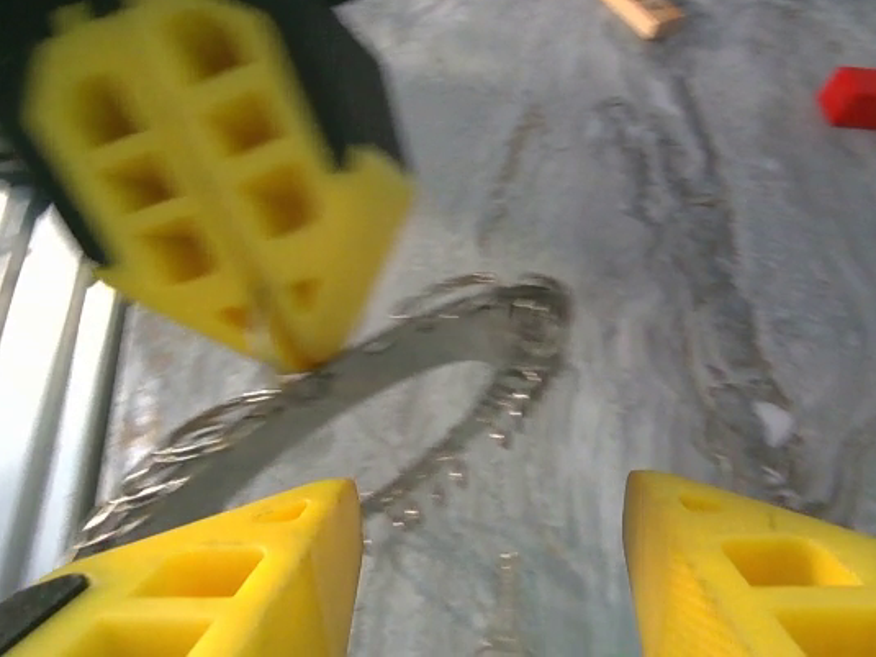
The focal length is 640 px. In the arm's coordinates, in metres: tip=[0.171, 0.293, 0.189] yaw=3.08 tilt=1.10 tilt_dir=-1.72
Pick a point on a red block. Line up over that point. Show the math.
Red block: at (865, 99)
Spot straight below the gripper: (410, 648)
Offset right in the image ≈ 0.278 m
Offset up in the image ≈ 0.313 m
Image right, in the arm's axes = (cos(yaw), sin(yaw)) = (cos(3.08), sin(3.08)) = (-0.998, 0.062)
Image up, in the arm's axes = (-sin(yaw), cos(yaw)) = (-0.062, -0.998)
Move = offset right × image right + offset up × image up = 0.278 × (-0.998, 0.062) + 0.313 × (-0.062, -0.998) = (-0.297, -0.295) m
New position = tip + move = (0.171, 0.293) + (-0.297, -0.295) = (-0.126, -0.002) m
Distance to move = √((-0.297)² + (-0.295)²) = 0.419 m
Lined up before the move (within 0.02 m)? 0.419 ≥ 0.02, so no
